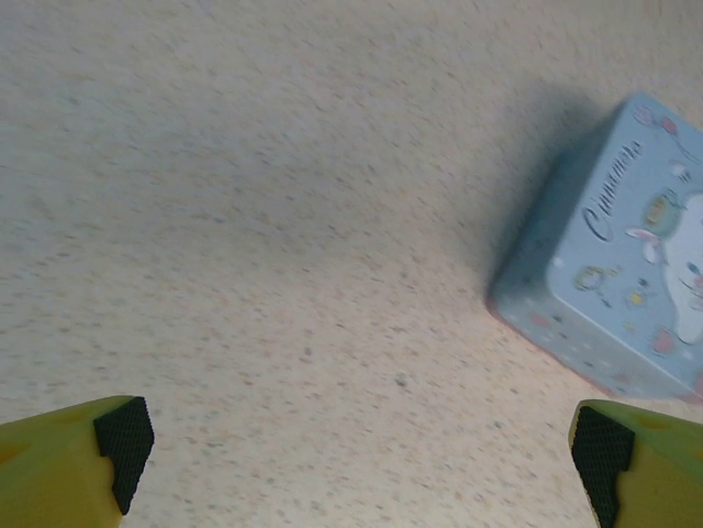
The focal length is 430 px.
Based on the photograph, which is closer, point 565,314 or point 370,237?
point 565,314

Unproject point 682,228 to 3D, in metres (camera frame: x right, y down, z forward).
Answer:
(0.209, -0.022, 0.267)

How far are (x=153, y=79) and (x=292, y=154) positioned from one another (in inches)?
4.51

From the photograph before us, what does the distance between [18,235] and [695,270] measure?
0.417m

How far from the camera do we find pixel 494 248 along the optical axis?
32.4cm

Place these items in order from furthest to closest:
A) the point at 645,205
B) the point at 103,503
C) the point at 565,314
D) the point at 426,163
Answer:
1. the point at 426,163
2. the point at 645,205
3. the point at 565,314
4. the point at 103,503

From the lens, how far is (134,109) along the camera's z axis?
298 mm

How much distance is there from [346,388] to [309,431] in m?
0.034

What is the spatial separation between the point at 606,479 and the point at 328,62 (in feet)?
1.107

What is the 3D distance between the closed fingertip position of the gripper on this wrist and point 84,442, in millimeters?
52

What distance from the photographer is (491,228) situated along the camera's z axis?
0.328 metres

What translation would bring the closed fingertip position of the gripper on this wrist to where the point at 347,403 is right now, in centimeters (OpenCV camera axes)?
(-0.4, 5.4, 17.7)

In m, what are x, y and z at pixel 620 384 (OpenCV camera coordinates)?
(0.177, 0.080, 0.280)

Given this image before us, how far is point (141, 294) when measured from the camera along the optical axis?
265mm

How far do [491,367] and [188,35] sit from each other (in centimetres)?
33.2

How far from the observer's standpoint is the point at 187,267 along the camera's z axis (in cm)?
27.5

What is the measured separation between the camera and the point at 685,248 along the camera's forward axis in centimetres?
26.3

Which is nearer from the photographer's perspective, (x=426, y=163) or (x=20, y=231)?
(x=20, y=231)

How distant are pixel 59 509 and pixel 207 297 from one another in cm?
21.0

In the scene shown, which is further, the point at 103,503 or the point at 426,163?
the point at 426,163

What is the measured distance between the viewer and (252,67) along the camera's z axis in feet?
1.071

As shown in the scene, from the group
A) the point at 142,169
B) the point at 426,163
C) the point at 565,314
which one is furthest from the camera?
the point at 426,163

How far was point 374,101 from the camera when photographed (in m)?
0.340

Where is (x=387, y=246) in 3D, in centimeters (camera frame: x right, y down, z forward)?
(2.6, -1.2, 30.6)

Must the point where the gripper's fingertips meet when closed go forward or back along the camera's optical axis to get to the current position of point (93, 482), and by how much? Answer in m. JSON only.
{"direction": "back", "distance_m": 0.017}

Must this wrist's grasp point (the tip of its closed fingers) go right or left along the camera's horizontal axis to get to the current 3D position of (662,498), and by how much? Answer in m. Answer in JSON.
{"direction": "right", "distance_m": 0.048}

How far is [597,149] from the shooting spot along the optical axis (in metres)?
0.281
